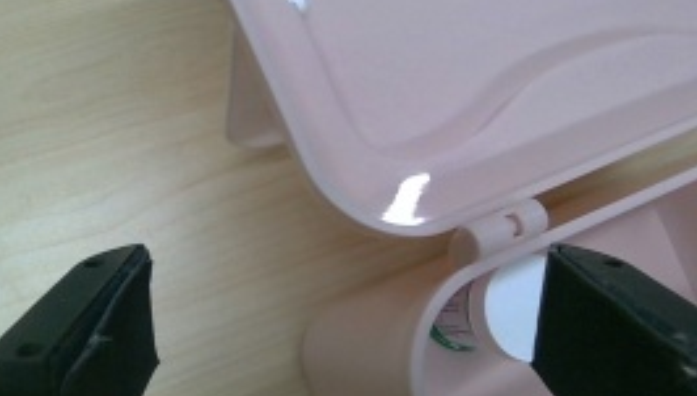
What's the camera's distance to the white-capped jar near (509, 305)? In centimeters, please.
~21.0 cm.
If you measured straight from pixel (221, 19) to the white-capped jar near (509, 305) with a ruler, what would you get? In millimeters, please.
~174 mm.
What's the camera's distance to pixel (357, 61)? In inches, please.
~6.7 in.
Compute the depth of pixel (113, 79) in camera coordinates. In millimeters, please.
~238 mm.
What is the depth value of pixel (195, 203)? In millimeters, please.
~239 mm.
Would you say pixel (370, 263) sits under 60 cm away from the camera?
Yes.
